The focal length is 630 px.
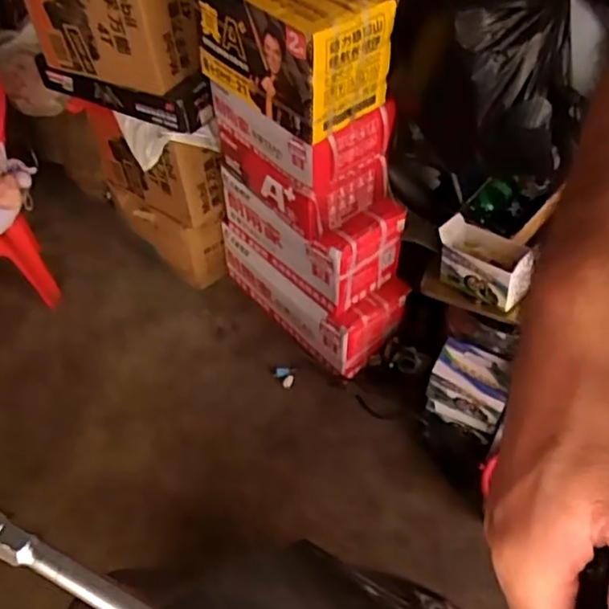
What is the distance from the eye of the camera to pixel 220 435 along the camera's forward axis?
1.490 m

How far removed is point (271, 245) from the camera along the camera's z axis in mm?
1530

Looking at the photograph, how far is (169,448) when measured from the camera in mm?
1463

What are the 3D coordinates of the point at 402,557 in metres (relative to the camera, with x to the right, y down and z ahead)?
(0.208, 0.539, 1.346)

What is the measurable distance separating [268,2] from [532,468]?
101.7cm

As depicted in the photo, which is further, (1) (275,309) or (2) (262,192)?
(1) (275,309)

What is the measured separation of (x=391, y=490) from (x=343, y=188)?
66.7 cm

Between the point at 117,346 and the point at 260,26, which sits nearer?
the point at 260,26

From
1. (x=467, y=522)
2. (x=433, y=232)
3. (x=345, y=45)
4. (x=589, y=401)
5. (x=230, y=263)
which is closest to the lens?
(x=589, y=401)

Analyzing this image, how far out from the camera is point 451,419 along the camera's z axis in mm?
1459

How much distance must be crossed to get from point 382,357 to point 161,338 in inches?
23.47

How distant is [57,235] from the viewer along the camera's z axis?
2.132 meters

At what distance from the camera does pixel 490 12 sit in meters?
1.005

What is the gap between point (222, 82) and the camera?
49.42 inches

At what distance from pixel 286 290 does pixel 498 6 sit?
2.658 ft

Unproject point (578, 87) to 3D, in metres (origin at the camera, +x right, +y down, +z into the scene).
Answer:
(0.445, -0.352, 1.027)

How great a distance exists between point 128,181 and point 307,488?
97.0 centimetres

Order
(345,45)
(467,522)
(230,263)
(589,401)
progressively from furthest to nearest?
(230,263)
(467,522)
(345,45)
(589,401)

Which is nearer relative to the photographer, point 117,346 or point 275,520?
point 275,520

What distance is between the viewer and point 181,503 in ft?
4.623

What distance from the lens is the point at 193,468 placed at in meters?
1.435

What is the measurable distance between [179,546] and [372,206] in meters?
0.863

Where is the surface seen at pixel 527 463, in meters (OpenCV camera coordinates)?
(0.075, 0.053, 0.213)
